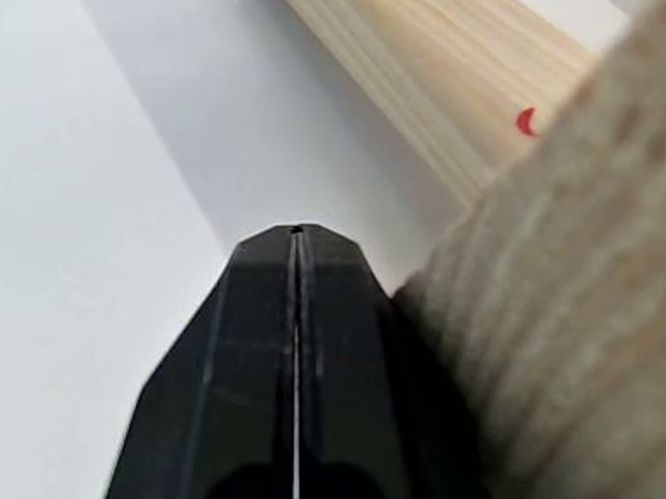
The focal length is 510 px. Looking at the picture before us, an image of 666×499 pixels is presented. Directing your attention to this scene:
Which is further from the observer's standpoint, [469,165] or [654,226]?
[469,165]

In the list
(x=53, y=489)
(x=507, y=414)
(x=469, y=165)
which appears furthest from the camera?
(x=469, y=165)

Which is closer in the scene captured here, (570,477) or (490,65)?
(570,477)

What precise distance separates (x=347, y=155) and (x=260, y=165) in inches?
0.88

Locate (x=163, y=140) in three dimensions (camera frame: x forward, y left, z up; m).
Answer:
(0.127, 0.043, 0.028)

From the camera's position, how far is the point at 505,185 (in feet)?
0.190

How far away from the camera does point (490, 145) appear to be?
0.337ft

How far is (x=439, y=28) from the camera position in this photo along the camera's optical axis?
0.120 m

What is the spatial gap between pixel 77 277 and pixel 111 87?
2.27 inches

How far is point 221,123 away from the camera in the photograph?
0.132m

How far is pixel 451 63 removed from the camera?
0.370 feet

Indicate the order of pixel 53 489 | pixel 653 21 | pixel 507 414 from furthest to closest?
1. pixel 53 489
2. pixel 507 414
3. pixel 653 21

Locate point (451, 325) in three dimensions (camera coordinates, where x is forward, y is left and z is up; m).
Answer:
(0.067, -0.015, -0.009)

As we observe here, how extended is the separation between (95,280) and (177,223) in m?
0.021

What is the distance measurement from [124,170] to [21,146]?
2.7 cm

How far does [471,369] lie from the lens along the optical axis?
66mm

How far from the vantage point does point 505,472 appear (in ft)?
0.216

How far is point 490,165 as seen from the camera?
102 mm

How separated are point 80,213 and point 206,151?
3.3cm

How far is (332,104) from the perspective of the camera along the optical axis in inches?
5.50

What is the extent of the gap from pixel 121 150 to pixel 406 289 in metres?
0.085

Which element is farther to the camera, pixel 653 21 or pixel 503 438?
pixel 503 438

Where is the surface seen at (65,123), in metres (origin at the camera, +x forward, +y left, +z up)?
(0.126, 0.068, 0.032)
